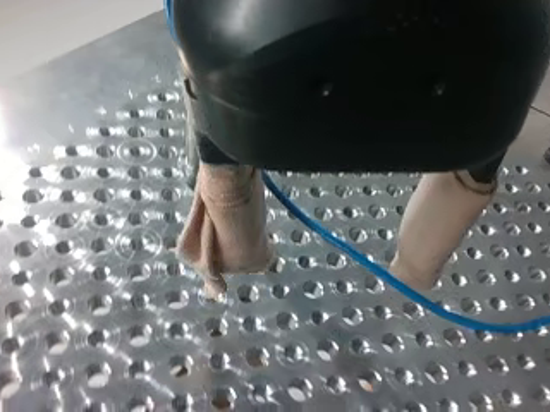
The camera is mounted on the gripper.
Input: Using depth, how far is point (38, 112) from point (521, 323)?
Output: Approx. 250 millimeters
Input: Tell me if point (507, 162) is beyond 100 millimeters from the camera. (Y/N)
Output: Y
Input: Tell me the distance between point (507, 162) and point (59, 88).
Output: Approx. 251 millimeters
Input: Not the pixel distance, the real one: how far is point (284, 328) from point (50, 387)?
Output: Approx. 86 millimeters
